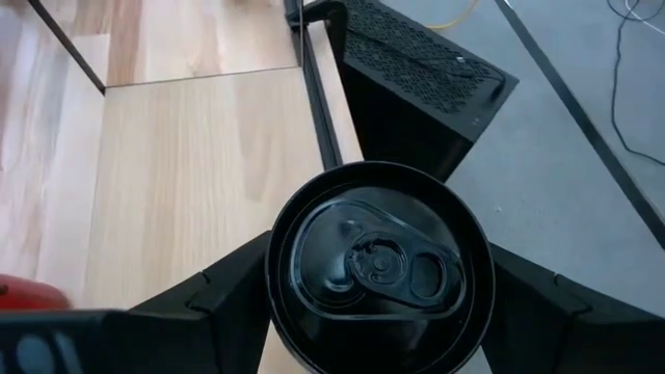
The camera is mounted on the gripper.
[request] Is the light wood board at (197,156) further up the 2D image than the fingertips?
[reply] Yes
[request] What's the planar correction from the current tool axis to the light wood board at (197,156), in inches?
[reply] Left by 5.3 inches; down by 0.9 inches
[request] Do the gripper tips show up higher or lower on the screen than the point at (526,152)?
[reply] Lower
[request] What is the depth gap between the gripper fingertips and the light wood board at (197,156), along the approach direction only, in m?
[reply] 0.196 metres
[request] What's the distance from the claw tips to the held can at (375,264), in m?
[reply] 0.037 metres
